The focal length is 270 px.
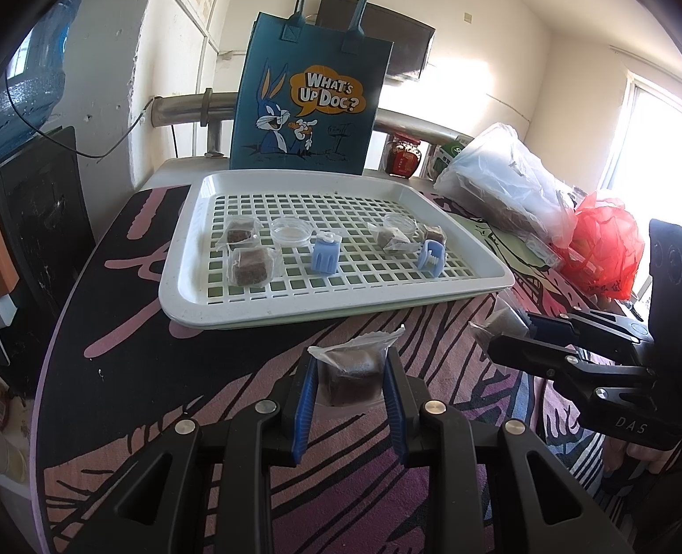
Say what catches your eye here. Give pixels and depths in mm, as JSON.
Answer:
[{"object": "wrapped cube", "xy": [351, 374], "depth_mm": 102}]

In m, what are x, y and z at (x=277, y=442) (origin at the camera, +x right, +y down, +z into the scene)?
(-0.019, 0.047, 0.066)

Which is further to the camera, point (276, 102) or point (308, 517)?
point (276, 102)

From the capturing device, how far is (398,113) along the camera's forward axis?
1.854 feet

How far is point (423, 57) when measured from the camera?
1231 mm

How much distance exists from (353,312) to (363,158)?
413 millimetres

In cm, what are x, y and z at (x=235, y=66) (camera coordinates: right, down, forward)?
(-57.4, -113.6, 105.2)

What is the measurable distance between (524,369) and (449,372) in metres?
0.073

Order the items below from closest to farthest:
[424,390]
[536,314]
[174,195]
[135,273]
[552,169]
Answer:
[424,390], [536,314], [135,273], [174,195], [552,169]

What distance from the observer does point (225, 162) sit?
0.448 m

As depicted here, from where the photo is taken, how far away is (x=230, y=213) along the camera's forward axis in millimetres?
274

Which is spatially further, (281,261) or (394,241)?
(394,241)

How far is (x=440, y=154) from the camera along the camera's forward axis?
584 millimetres

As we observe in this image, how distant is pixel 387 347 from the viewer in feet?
0.373

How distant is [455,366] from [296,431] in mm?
154

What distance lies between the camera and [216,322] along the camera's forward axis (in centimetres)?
13.2

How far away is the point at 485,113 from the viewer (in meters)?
1.666

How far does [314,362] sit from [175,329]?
118 millimetres
